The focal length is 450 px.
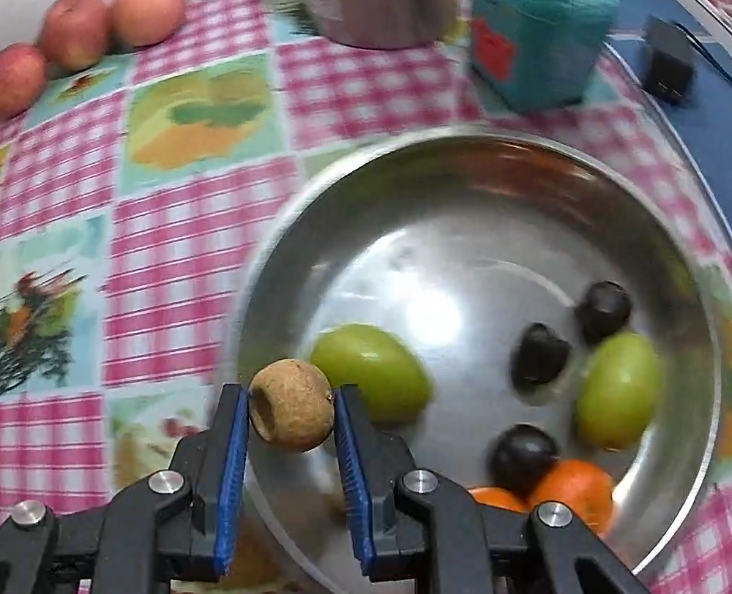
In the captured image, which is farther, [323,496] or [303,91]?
[303,91]

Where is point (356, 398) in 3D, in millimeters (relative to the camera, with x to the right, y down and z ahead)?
(-2, 27, 116)

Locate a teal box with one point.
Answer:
[537, 29]

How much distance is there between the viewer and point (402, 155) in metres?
0.22

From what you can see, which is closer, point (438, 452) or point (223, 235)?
point (438, 452)

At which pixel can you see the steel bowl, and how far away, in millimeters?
[435, 190], 231 millimeters

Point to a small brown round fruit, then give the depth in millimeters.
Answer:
(292, 413), 110 millimeters

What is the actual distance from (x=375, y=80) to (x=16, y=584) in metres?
0.32

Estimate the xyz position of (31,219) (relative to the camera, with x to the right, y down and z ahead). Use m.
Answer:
(-0.241, -0.057, 0.257)

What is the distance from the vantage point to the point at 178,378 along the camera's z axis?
20.9cm

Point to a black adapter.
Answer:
[667, 62]

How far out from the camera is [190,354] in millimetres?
214

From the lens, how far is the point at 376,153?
0.21m

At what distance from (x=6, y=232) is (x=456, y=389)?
0.33m

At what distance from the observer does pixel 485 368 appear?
0.20 m

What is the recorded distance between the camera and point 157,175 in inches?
10.30

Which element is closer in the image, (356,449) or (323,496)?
(356,449)

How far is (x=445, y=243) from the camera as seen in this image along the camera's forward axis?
0.757ft

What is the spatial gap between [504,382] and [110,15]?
42.8 cm

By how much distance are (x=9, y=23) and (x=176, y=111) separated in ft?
0.91

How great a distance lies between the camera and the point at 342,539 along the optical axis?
0.17 meters
